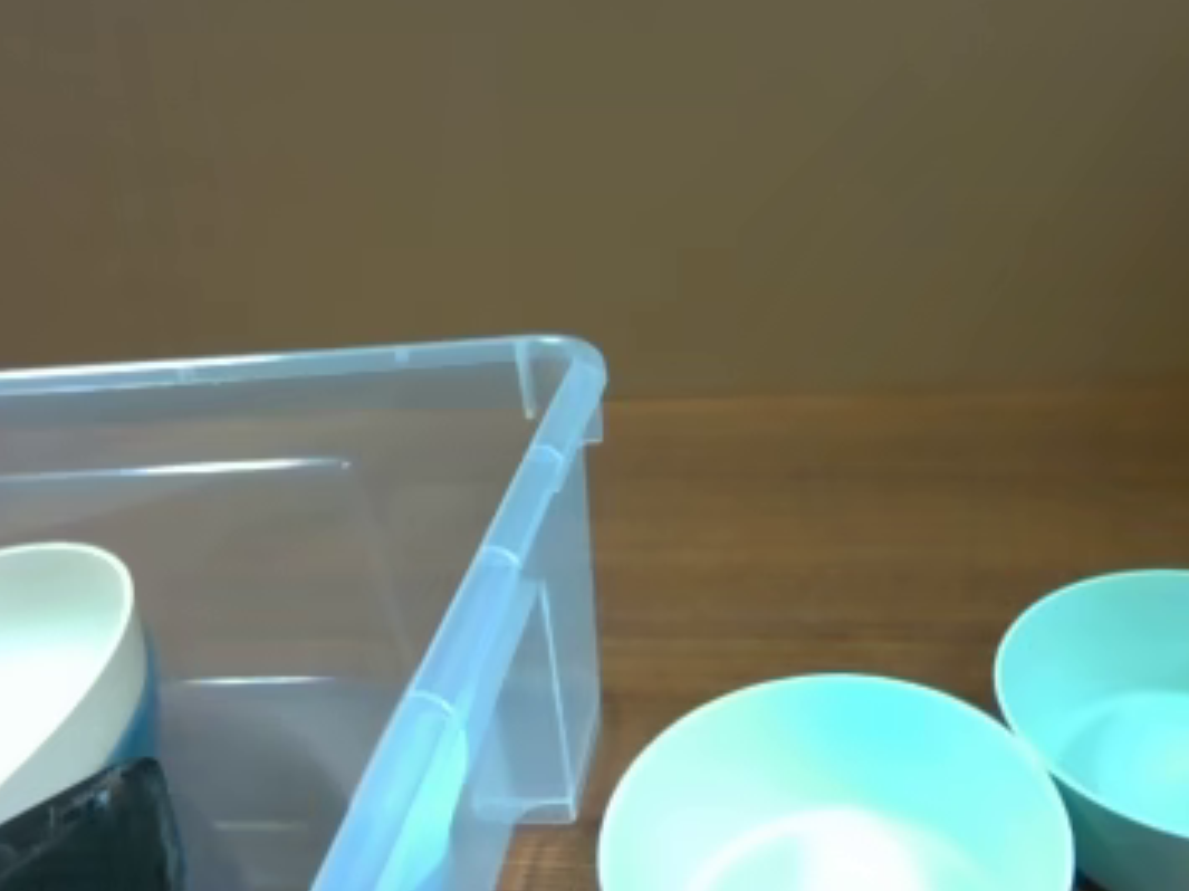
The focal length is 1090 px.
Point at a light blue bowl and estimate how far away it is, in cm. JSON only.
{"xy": [838, 835], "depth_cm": 32.7}
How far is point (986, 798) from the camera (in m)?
0.306
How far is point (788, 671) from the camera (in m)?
0.407
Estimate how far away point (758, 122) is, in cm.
57.0
